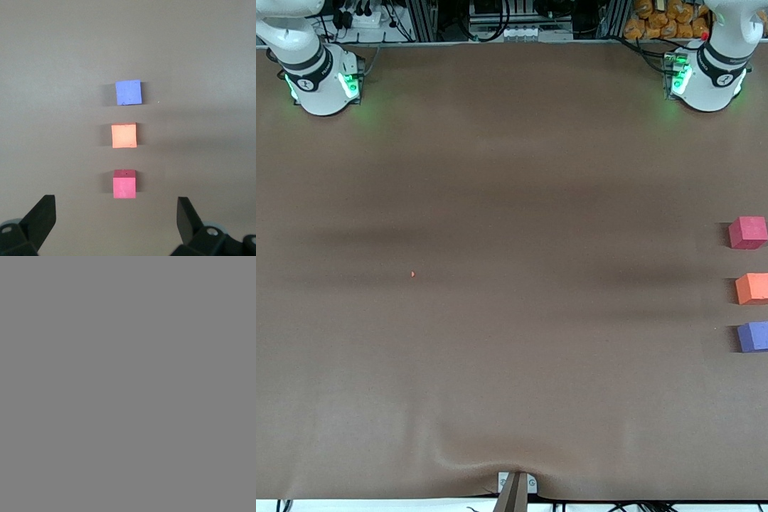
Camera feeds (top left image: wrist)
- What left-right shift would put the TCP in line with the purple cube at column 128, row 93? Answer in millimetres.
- Right by 7 mm
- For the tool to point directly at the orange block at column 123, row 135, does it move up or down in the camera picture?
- Up
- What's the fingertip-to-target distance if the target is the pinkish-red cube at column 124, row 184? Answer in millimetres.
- 400 mm
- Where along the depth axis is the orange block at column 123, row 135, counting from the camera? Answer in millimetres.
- 531 mm
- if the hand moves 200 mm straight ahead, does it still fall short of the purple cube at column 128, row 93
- Yes
